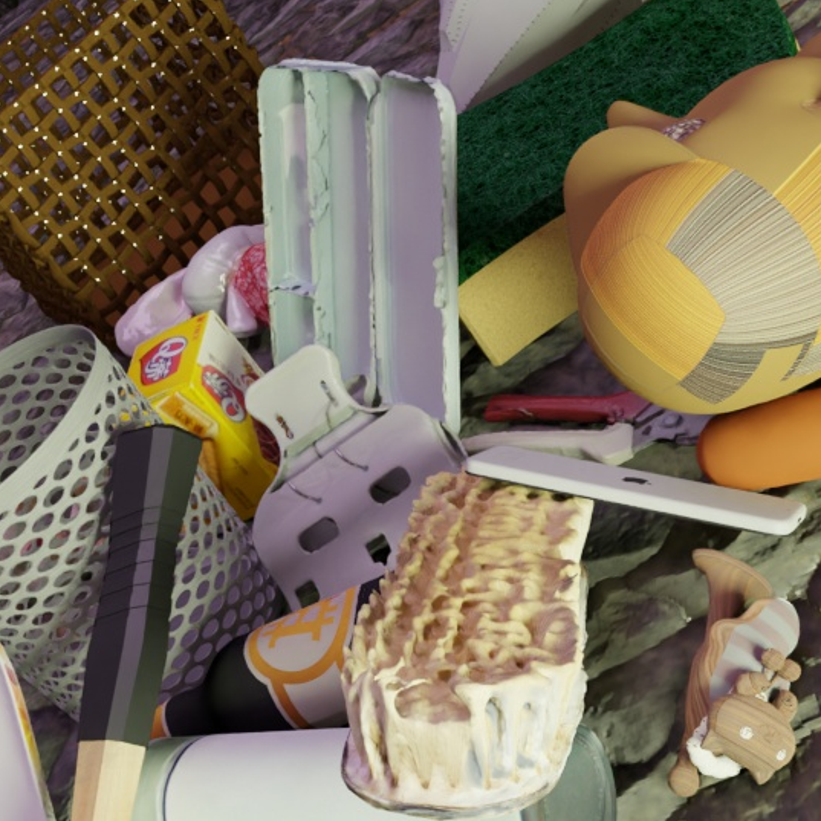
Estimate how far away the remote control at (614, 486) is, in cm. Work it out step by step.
Edges: (470, 455), (800, 522)
Physical size parallel to the image plane ≈ 14.9 cm
Apparent size = √((800 − 470)² + (522 − 455)²) = 337 px
Focal length ≈ 1400 px
Distance from the camera = focal length × physical size ÷ apparent size = 1400 × 14.9 ÷ 337 = 61.9 cm
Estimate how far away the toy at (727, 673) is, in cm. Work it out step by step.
Edges: (715, 550), (688, 797)
Physical size parallel to the image plane ≈ 9.7 cm
Apparent size = √((715 − 688)² + (797 − 550)²) = 248 px
Distance from the camera = focal length × physical size ÷ apparent size = 1400 × 9.7 ÷ 248 = 54.8 cm
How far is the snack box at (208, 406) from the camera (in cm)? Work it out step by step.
Edges: (143, 340), (265, 492)
Physical size parallel to the image plane ≈ 12.0 cm
Apparent size = √((265 − 143)² + (492 − 340)²) = 195 px
Distance from the camera = focal length × physical size ÷ apparent size = 1400 × 12.0 ÷ 195 = 86.2 cm
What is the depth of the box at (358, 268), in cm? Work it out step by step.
Edges: (356, 64), (363, 403)
Physical size parallel to the image plane ≈ 19.8 cm
Apparent size = √((363 − 356)² + (403 − 64)²) = 339 px
Distance from the camera = focal length × physical size ÷ apparent size = 1400 × 19.8 ÷ 339 = 81.8 cm
